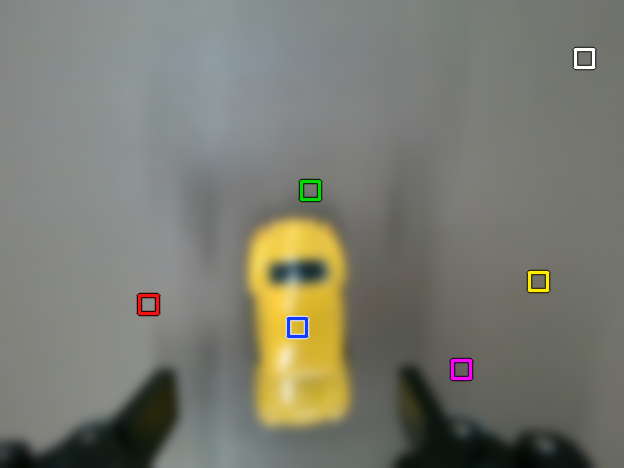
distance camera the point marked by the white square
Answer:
20.4 cm
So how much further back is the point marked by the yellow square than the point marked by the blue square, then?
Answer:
4.4 cm
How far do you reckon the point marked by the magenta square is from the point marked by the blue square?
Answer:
11.2 cm
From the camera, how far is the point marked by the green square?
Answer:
20.0 cm
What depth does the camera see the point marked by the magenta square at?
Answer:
22.3 cm
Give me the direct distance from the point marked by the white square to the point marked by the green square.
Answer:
16.6 cm
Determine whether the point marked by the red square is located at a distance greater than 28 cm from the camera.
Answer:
no
